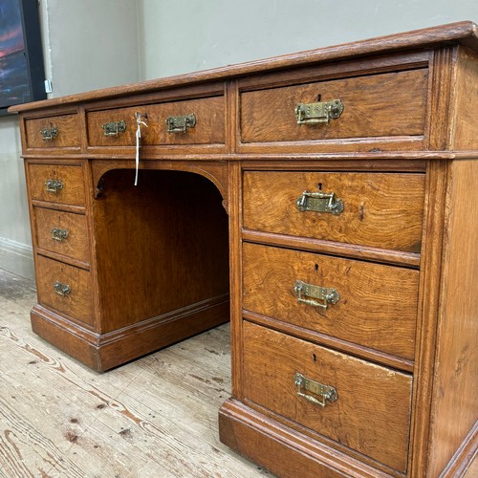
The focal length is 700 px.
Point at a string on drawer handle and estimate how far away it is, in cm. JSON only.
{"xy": [139, 139], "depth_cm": 163.2}
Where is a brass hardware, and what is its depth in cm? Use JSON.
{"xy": [318, 112], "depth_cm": 126.3}
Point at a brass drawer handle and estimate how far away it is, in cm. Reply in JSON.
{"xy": [315, 293], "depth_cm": 133.1}
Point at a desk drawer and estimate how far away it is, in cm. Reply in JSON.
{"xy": [357, 115], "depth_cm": 122.5}
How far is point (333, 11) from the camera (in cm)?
186.1
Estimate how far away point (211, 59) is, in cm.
227.5
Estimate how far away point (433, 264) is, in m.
1.18
